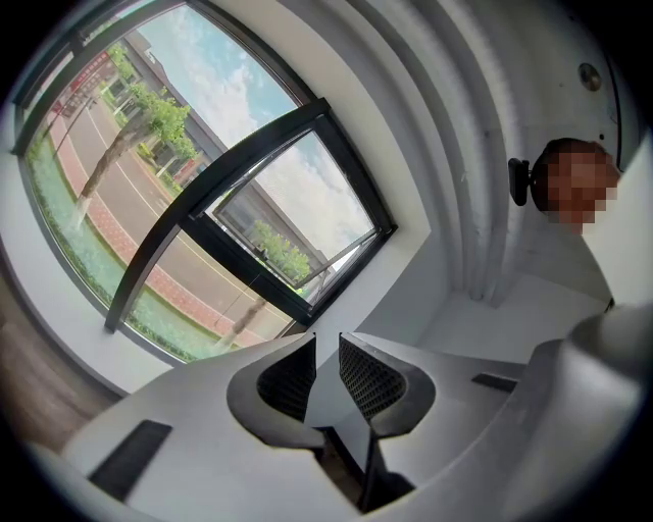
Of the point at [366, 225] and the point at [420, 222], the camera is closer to the point at [420, 222].
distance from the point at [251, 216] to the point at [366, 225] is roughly 730 mm
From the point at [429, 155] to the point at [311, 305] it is 1094 mm.
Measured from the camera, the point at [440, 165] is 635 mm away.
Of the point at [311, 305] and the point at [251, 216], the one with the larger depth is the point at [311, 305].
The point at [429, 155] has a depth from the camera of 637 mm.
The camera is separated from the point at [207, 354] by 786 mm.
